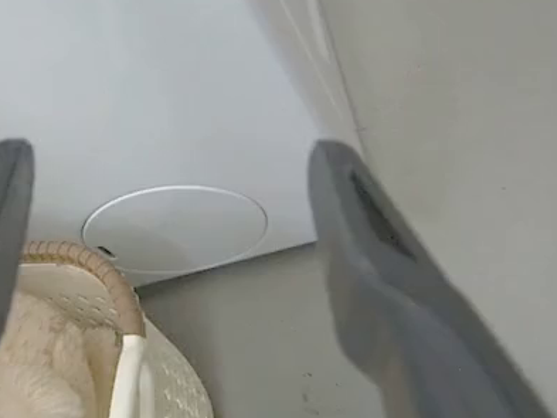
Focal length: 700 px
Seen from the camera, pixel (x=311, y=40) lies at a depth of 0.380 m.
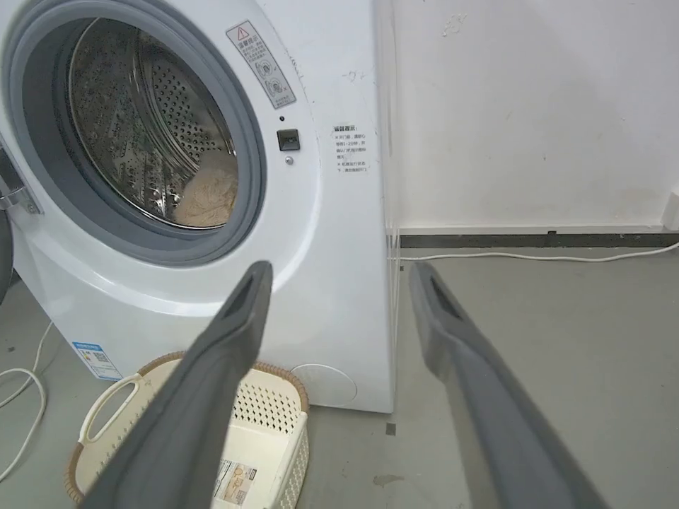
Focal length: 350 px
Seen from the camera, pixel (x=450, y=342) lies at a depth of 0.082 m.
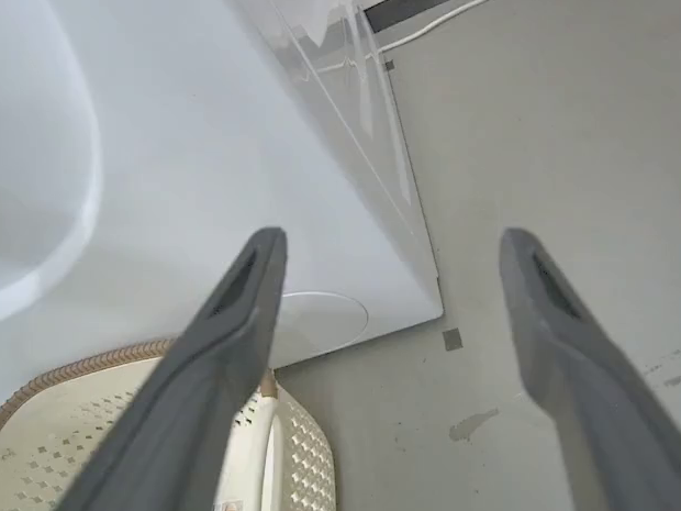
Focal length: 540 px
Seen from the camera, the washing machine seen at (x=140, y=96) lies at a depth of 0.275 m.
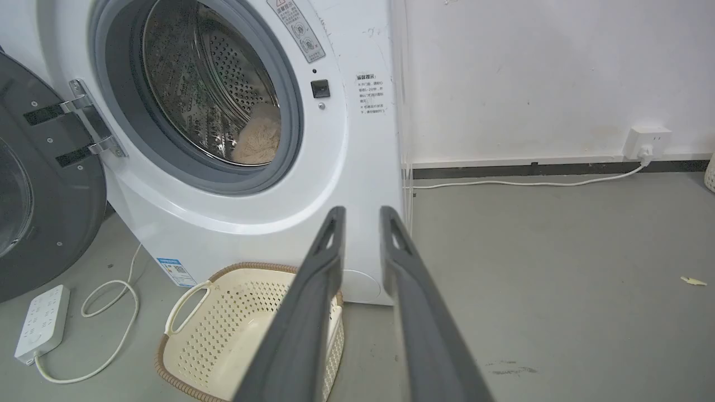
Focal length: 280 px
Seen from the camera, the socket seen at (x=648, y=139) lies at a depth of 0.748 m.
